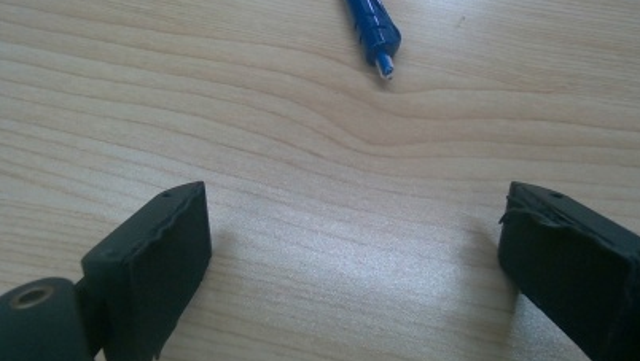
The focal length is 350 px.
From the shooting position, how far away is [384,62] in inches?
4.98

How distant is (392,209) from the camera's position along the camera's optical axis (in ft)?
0.35

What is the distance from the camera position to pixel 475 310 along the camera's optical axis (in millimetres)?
93

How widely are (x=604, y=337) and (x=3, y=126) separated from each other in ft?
0.60

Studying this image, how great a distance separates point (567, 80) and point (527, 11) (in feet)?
0.13

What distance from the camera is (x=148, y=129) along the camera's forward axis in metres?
0.12

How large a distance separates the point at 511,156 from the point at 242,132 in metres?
0.09

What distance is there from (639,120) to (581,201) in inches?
1.75

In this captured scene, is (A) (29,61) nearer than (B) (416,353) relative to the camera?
No

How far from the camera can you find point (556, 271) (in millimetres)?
70

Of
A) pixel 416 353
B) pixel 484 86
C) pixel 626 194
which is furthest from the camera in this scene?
pixel 484 86

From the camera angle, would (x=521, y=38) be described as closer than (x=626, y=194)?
No

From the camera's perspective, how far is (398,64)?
0.14 metres

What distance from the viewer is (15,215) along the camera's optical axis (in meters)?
0.11

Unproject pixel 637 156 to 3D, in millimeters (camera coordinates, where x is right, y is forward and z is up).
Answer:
(107, 114, 8)

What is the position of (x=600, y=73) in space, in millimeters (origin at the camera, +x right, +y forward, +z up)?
(109, 132, 41)

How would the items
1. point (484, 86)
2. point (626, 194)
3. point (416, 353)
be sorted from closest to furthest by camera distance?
point (416, 353), point (626, 194), point (484, 86)

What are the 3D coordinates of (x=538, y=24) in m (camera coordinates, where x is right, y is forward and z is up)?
(0.093, 0.145, 0.066)

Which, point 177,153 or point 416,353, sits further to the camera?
point 177,153

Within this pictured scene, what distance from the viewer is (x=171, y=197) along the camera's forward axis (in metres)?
0.08

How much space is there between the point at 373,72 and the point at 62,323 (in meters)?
0.12

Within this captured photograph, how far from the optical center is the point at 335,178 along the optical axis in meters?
0.11

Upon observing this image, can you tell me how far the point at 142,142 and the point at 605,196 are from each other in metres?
0.15
